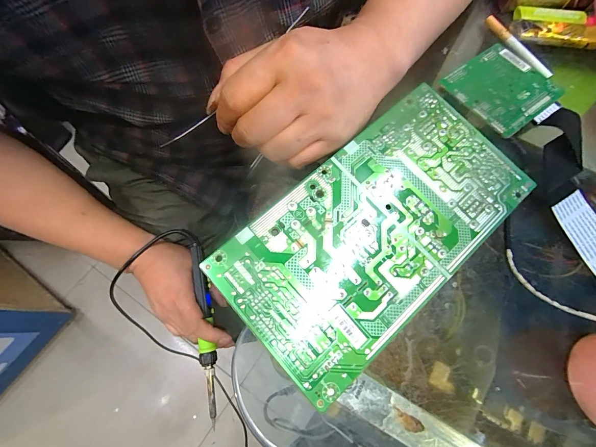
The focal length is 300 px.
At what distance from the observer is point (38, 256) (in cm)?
101.8

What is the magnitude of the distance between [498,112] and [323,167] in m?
0.148

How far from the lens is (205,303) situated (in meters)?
0.382

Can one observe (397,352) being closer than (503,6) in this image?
Yes

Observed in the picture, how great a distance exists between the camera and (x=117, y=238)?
390mm

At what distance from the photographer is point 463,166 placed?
21.9cm

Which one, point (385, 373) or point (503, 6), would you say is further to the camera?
point (503, 6)

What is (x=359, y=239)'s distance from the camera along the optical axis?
20.0 centimetres

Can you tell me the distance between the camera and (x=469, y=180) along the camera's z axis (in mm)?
216

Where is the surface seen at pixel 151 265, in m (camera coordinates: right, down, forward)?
(-0.190, 0.054, 0.391)

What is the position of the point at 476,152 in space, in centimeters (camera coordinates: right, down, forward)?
(13.1, -5.2, 22.2)

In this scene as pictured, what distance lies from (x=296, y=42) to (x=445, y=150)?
12.8 cm

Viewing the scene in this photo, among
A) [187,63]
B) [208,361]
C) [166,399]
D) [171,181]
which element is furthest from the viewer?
[166,399]

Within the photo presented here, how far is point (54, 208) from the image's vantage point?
13.74 inches

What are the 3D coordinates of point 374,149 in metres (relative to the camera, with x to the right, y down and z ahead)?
(0.055, -0.053, 0.217)

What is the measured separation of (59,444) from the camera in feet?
2.874

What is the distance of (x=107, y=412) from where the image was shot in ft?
2.925

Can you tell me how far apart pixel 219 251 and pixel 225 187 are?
30.1cm

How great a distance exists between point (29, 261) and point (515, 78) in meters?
1.325

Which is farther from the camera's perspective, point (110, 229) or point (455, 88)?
point (110, 229)

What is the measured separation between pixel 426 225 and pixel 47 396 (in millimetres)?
1220

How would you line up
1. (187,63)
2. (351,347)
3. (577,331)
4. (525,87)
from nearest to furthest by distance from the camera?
(351,347) < (577,331) < (525,87) < (187,63)

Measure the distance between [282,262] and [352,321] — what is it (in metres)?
0.056
